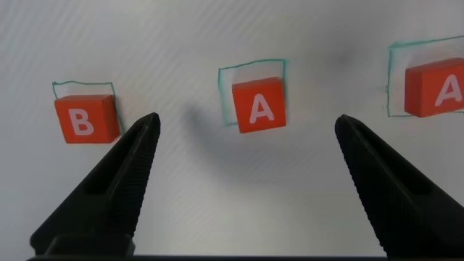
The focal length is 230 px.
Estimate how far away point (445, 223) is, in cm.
6.6
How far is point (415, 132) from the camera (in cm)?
16.2
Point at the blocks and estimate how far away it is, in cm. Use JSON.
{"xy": [259, 105], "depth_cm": 14.0}
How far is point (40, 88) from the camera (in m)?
0.152
